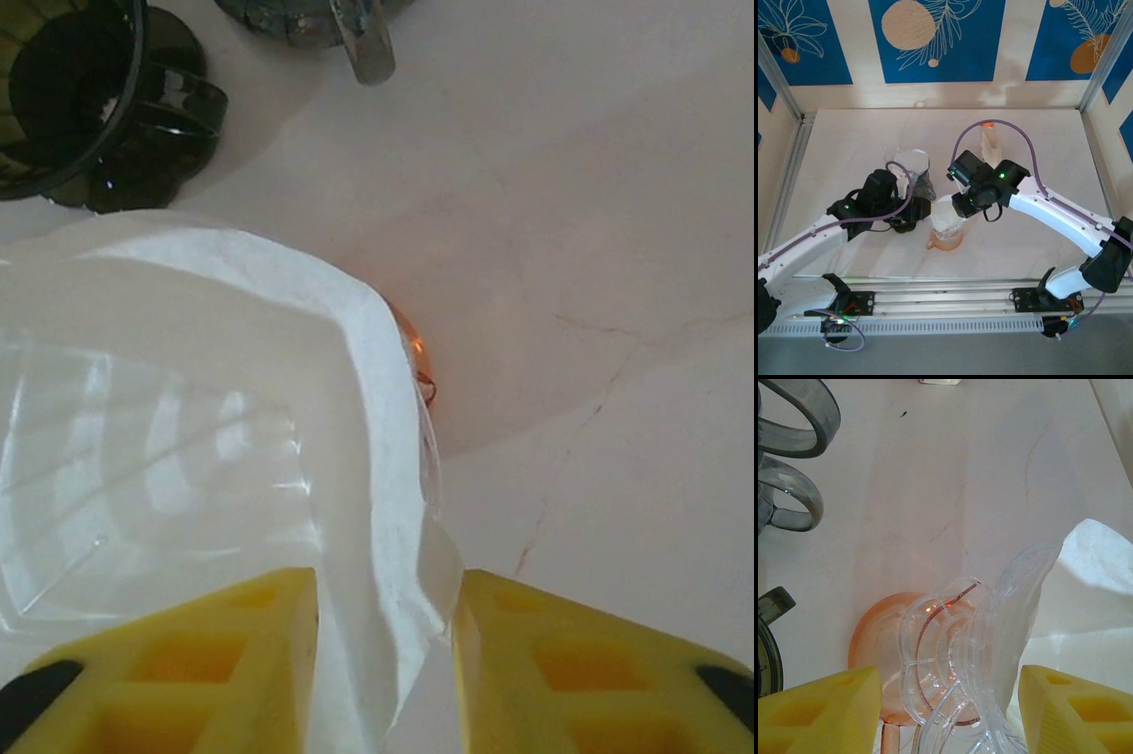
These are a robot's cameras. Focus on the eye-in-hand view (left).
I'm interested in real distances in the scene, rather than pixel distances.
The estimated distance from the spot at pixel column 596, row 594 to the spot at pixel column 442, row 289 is 15 centimetres.
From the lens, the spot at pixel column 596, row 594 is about 28 centimetres away.
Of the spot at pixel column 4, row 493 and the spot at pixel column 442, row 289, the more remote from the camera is the spot at pixel column 442, row 289.
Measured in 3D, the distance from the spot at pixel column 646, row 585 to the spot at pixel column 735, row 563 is 4 centimetres.
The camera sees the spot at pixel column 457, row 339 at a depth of 27 centimetres.
